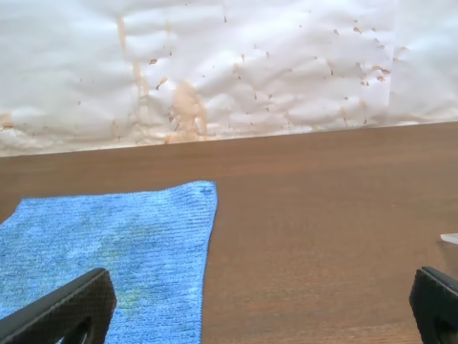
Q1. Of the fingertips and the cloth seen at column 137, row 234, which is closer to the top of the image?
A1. The cloth seen at column 137, row 234

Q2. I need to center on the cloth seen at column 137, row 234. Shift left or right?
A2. Left

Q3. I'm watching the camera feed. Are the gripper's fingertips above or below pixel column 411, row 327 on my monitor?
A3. Above

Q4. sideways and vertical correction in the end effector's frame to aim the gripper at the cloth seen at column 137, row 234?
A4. Left: 15.8cm / down: 16.0cm

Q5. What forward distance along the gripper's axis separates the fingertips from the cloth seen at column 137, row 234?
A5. 22.3cm

